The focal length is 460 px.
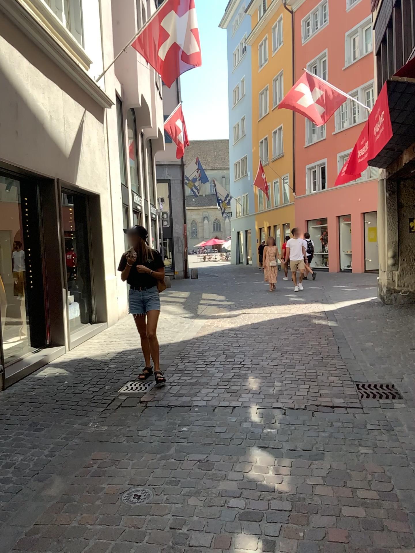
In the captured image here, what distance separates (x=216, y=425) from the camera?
3559 millimetres

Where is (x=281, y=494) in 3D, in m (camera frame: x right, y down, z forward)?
(0.40, 1.20, 2.53)

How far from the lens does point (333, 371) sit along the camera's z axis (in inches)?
192

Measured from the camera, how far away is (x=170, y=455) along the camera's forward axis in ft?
10.1

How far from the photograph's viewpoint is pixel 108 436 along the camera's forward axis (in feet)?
11.3

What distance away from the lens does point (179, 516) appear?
2.37 m

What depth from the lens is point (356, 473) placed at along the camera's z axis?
2.75m

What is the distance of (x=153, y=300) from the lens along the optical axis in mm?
4910

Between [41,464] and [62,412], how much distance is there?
3.00ft

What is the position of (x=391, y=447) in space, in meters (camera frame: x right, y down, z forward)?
(1.23, 1.16, 3.10)

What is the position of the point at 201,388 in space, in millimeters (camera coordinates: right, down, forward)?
(-71, 1099, 4449)

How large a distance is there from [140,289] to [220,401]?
1.49 meters

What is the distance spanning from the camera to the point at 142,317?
487 cm

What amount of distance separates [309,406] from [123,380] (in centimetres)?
197

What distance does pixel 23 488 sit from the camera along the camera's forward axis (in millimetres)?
2777

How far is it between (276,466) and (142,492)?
0.83 meters

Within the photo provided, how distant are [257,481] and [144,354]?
2.41 meters
